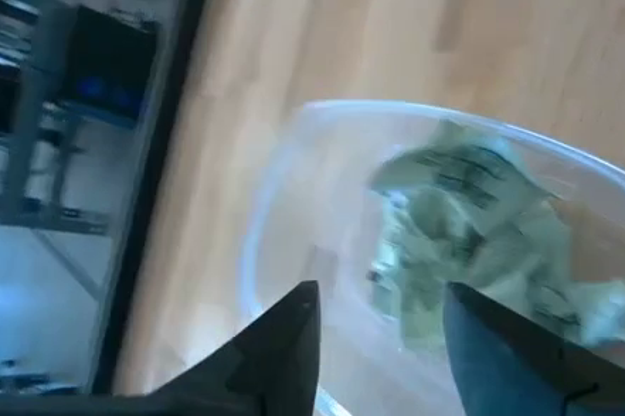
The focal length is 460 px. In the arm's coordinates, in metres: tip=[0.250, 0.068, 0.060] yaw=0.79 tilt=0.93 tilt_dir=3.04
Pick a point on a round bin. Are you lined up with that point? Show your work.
Round bin: pixel (389, 401)
Spot straight below the gripper: (493, 322)
Gap right in the picture ≈ -0.047 m
Gap up in the picture ≈ -0.026 m
Picture right, in the arm's axes = (cos(yaw), sin(yaw)) = (cos(0.79), sin(0.79)) = (0.704, 0.710)
Picture up, in the arm's axes = (-sin(yaw), cos(yaw)) = (-0.710, 0.704)
Move = gap right × picture right + gap up × picture up = -0.047 × (0.704, 0.710) + (-0.026) × (-0.710, 0.704) = (-0.015, -0.052) m
Goal = tip + move = (0.250, 0.068) + (-0.015, -0.052) = (0.235, 0.016) m
Length of the move = √((-0.015)² + (-0.052)²) = 0.054 m
Lined up (within 0.02 m)? 0.054 ≥ 0.02, so no
